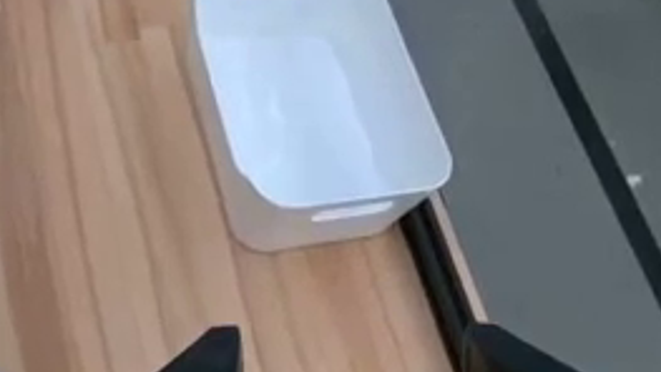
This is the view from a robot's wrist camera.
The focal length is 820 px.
larger camera distance the point at 212,174 or the point at 544,86:
point at 544,86
viewer distance to the point at 443,121 (cm):
178.7
viewer distance to the point at 322,348 (cm):
53.3
depth of the point at 350,280 (cm):
56.4
the point at 159,154 camera range (cm):
56.3
